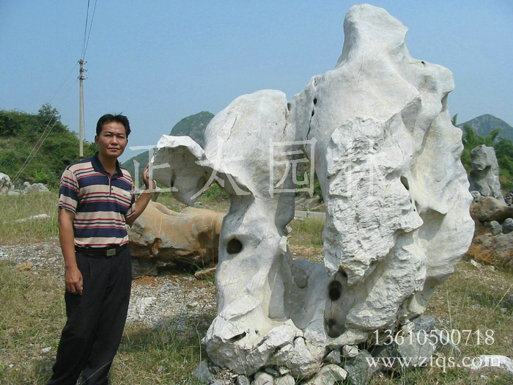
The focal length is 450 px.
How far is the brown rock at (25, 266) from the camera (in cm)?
558.2
